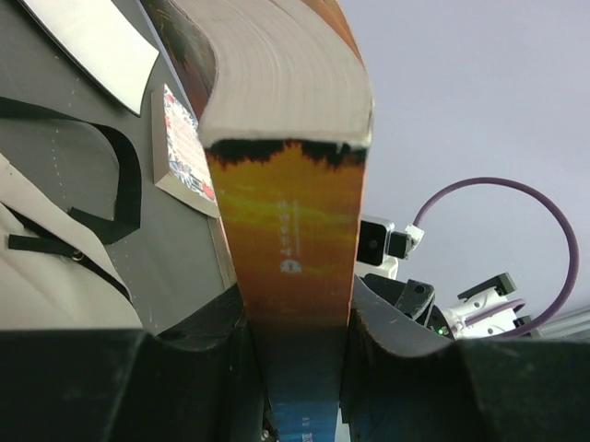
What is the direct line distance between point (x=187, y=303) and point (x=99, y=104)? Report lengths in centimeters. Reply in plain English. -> Around 27.2 cm, point to point.
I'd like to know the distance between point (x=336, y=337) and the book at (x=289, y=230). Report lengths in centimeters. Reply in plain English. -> Around 4.3 cm.
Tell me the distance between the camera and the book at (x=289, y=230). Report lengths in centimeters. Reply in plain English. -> Its depth is about 6.8 cm.
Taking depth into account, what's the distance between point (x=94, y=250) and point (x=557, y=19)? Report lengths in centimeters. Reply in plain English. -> Around 82.0 cm, point to point.
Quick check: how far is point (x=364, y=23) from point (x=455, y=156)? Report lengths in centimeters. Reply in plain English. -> About 31.2 cm apart.
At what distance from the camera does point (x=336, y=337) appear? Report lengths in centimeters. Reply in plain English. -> It's about 9.7 cm away.
